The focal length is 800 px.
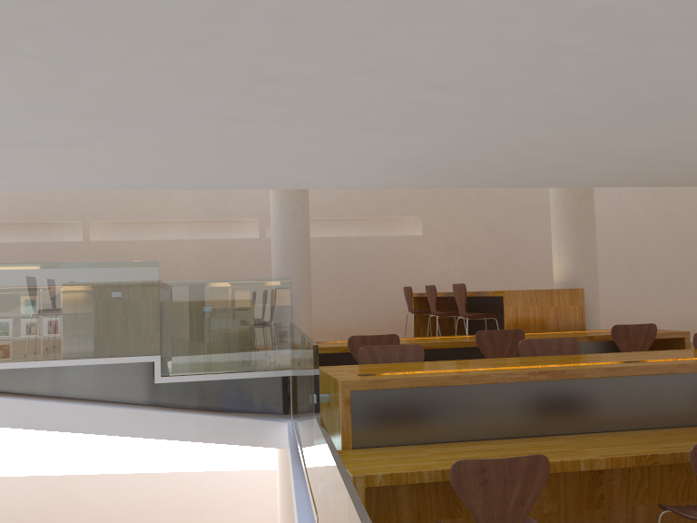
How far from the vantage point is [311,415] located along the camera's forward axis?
3.90 m

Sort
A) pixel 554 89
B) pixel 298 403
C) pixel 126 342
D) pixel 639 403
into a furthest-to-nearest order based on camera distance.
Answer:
pixel 126 342 > pixel 298 403 > pixel 639 403 > pixel 554 89

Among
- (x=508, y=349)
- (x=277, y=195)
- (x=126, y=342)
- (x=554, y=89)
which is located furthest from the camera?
(x=277, y=195)

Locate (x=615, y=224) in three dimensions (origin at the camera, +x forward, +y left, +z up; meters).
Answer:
(10.21, -3.39, 0.47)

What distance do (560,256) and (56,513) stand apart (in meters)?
6.74

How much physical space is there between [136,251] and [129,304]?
3.83m

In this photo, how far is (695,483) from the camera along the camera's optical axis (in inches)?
155

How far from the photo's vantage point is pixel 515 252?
11.1 meters

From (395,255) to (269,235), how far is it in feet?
5.59

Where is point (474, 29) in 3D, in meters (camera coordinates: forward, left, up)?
(0.73, -0.11, 0.21)

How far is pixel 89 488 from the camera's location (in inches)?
391

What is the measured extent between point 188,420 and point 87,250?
4284 mm

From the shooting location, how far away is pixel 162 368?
6.52m

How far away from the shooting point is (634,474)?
153 inches

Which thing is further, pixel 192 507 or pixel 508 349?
pixel 192 507

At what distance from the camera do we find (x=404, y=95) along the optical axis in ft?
3.20

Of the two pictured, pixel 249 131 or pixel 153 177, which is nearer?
pixel 249 131

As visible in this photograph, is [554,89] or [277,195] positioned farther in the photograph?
[277,195]

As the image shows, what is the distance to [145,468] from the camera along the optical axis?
10.2 m

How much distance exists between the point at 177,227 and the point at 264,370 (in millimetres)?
4233

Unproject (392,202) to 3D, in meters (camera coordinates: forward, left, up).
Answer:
(10.81, -0.59, 0.79)

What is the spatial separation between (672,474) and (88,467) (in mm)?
7947

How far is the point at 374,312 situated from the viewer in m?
10.7
